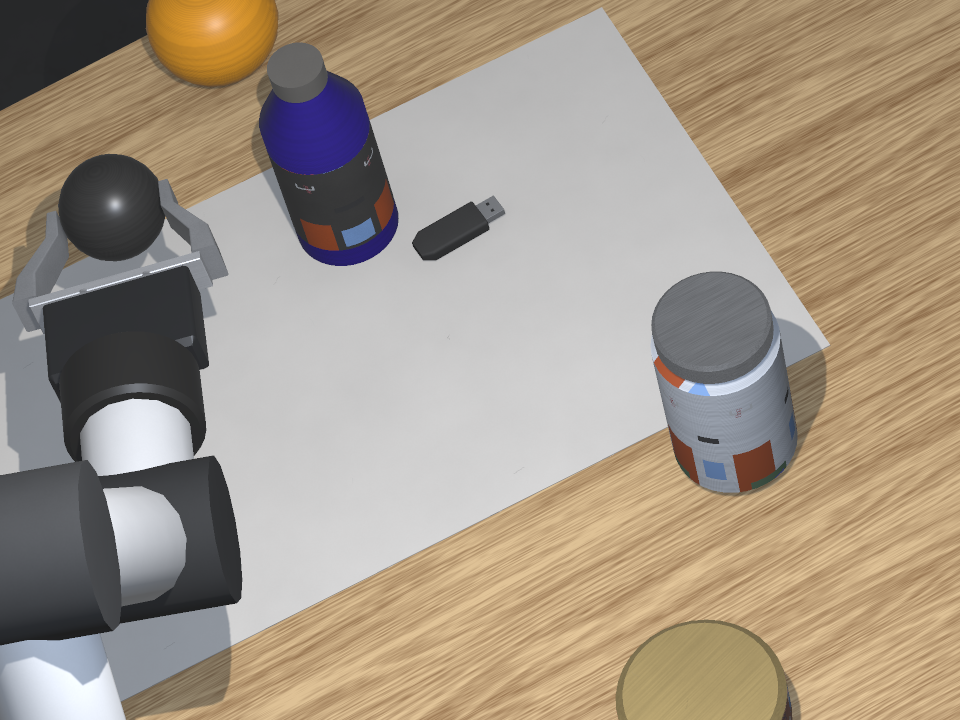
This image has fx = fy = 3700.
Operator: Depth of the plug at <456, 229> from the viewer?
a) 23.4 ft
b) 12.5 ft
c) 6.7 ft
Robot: c
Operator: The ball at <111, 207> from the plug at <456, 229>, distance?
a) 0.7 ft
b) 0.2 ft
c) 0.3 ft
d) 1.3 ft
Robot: a
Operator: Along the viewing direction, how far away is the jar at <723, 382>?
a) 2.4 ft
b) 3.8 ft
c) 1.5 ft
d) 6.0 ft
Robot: d
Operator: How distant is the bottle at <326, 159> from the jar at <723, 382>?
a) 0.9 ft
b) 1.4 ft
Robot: a
